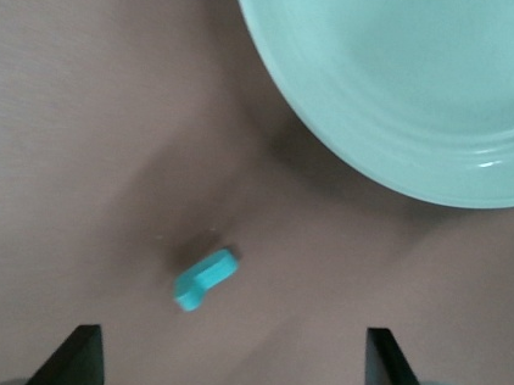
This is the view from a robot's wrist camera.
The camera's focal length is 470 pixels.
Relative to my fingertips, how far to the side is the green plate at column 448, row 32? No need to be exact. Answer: Right 8 centimeters.
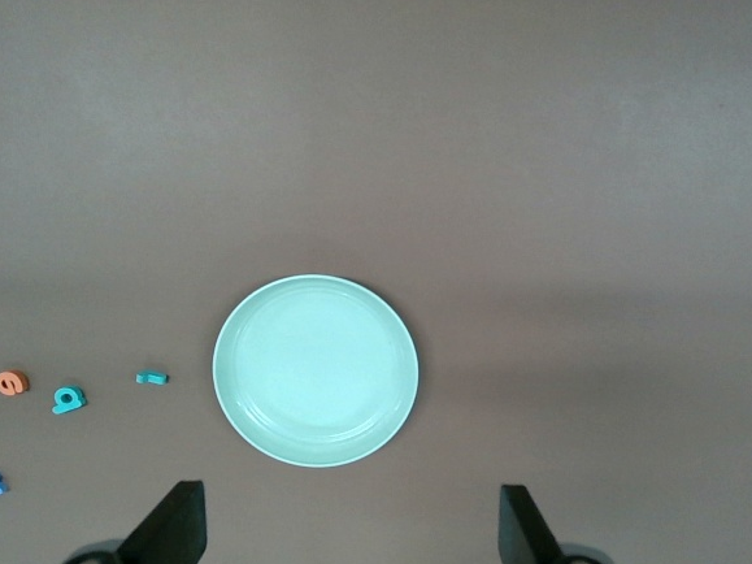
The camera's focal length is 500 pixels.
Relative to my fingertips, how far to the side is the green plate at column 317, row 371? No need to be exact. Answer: Left 6 centimeters.
